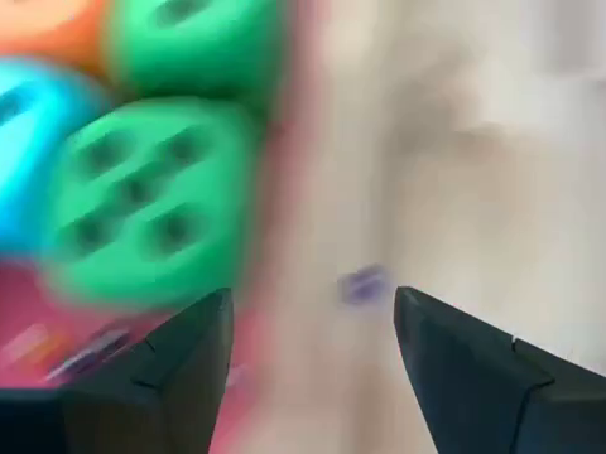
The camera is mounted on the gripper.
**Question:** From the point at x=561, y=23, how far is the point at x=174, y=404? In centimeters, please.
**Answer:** 29.9 centimeters

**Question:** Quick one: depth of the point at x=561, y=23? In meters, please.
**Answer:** 0.253 meters

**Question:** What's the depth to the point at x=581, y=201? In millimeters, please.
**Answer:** 218 millimeters

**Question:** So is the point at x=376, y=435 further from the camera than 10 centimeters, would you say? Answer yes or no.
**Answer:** Yes

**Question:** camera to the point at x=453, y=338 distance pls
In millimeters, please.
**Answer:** 79 millimeters

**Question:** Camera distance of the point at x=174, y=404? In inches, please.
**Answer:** 2.4 inches

